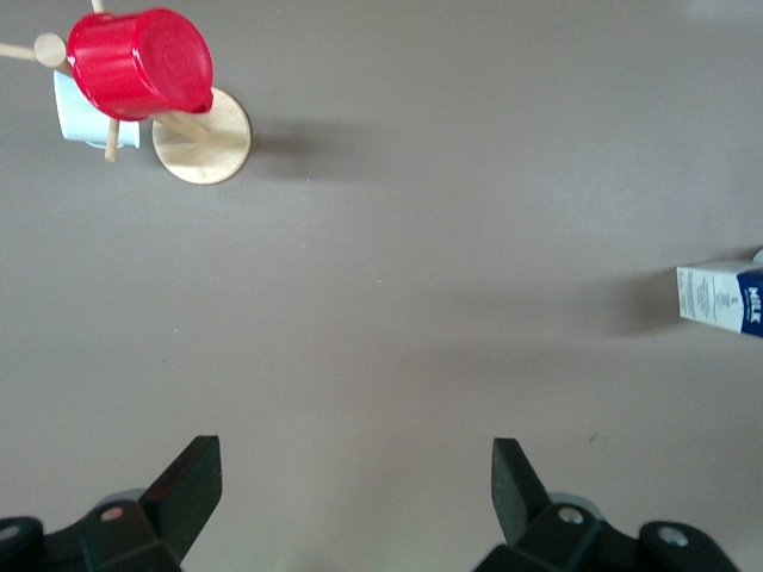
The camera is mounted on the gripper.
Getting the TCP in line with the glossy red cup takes 15.5 cm to the left and 20.1 cm up.
